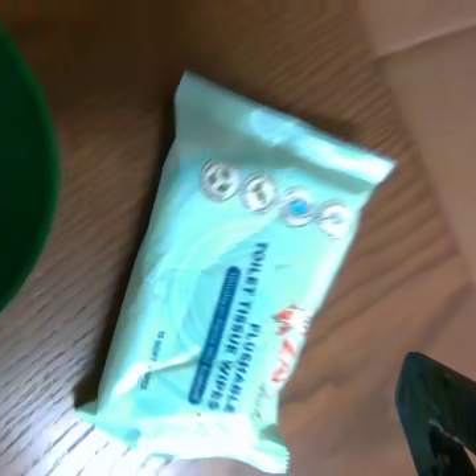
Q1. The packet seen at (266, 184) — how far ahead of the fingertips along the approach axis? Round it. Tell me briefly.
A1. 0.08 metres from the fingertips.

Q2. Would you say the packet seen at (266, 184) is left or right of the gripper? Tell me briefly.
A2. Right, no doubt.

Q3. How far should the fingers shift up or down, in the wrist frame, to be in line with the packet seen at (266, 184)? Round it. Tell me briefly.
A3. It's 0.02 metres up.

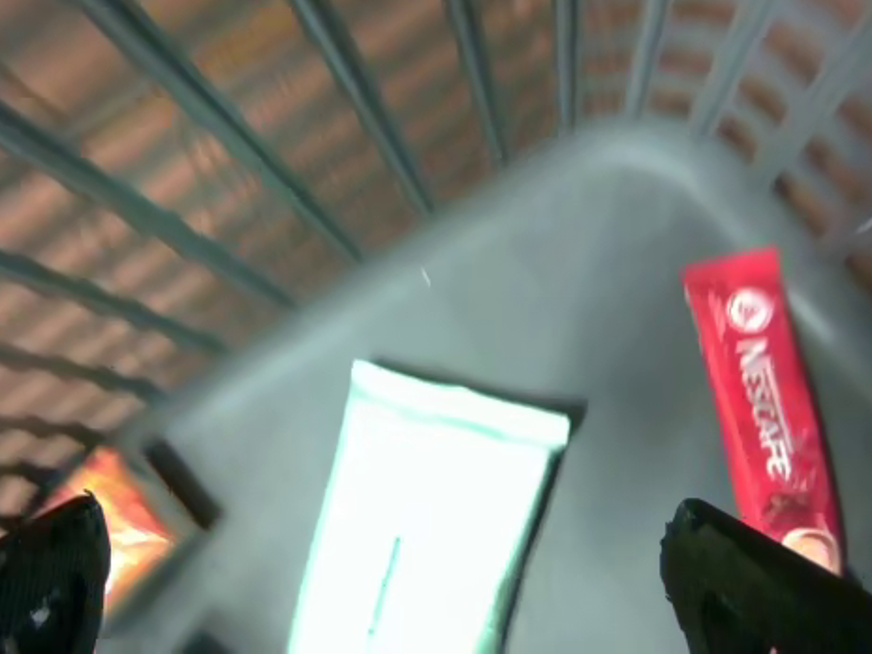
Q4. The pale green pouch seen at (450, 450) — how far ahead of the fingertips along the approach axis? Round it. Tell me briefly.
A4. 0.14 metres from the fingertips.

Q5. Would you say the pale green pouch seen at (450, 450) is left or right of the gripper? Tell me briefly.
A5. Right, no doubt.

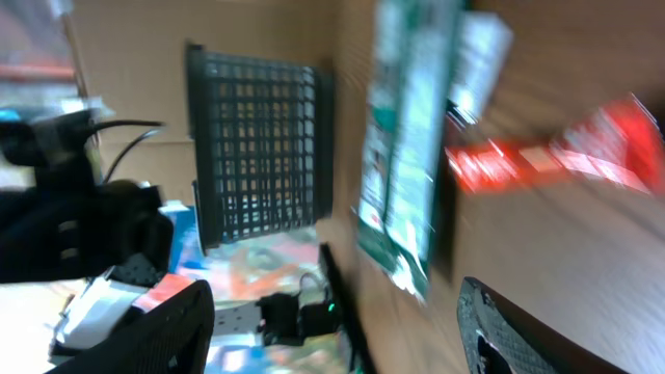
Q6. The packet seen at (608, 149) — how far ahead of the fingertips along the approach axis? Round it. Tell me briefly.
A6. 0.07 metres from the fingertips.

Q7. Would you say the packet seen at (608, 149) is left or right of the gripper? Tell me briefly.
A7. Right, no doubt.

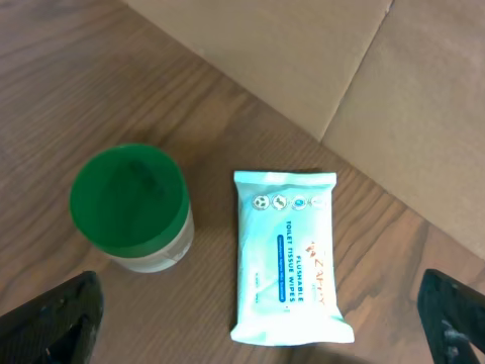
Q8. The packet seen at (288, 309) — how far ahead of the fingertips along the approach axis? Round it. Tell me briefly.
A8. 0.10 metres from the fingertips.

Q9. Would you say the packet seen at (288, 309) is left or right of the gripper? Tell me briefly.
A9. Right, no doubt.

